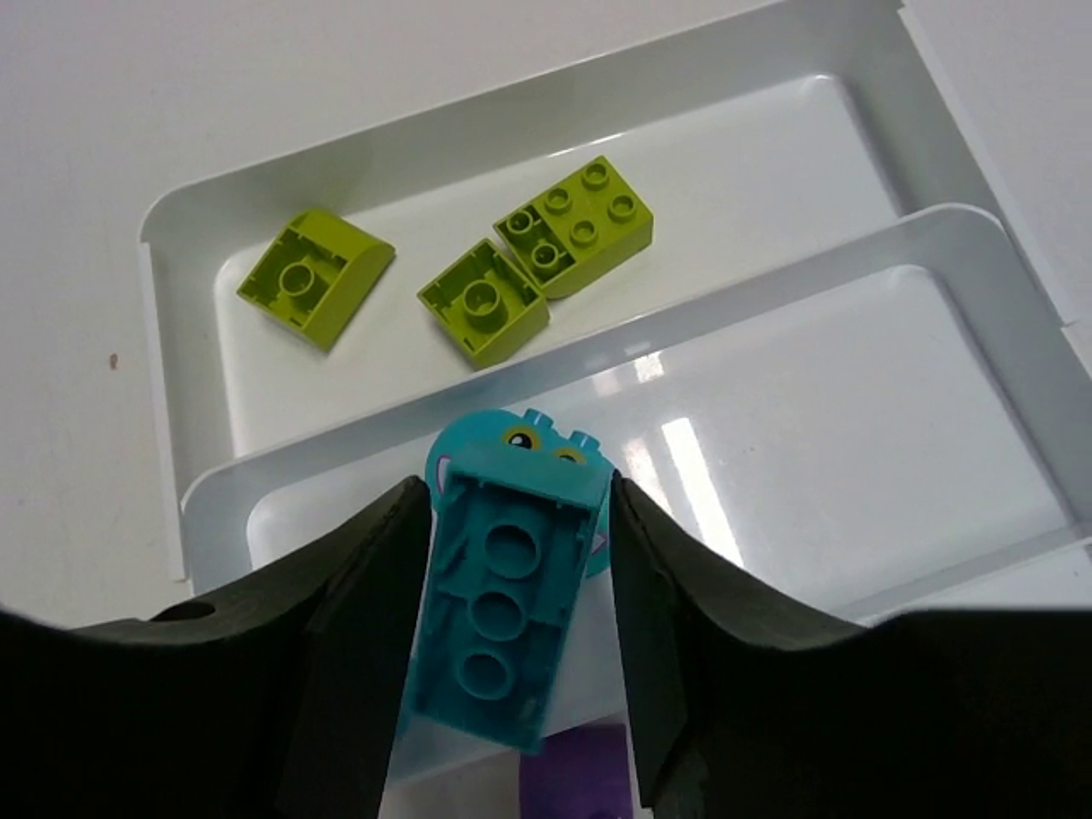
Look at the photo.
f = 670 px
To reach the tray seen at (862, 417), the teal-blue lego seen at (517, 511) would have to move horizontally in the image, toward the right.
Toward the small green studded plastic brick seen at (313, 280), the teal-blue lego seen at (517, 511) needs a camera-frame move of 7.5 cm left, 7.1 cm up and 7.1 cm forward.
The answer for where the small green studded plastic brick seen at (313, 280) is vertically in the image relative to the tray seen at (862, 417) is up.
